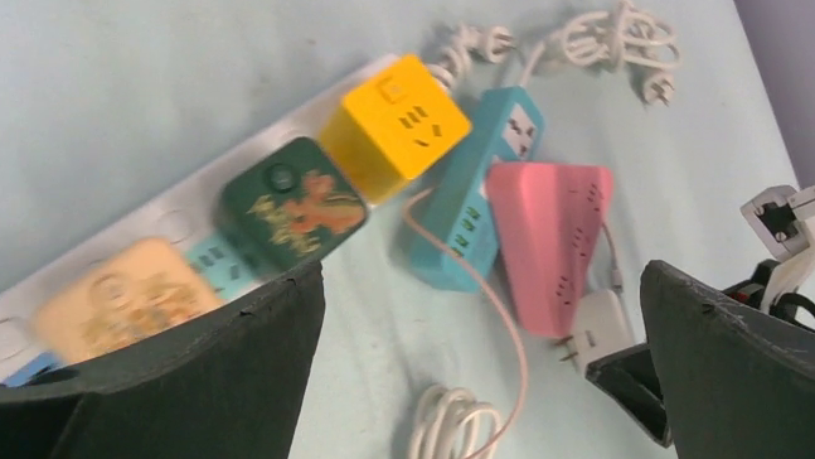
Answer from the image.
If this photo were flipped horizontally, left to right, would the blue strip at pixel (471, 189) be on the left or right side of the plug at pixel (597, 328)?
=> right
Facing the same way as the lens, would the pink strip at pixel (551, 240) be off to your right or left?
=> right
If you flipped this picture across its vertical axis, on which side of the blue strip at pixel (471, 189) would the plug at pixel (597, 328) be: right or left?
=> left
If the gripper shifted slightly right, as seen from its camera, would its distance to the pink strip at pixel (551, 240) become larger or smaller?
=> smaller
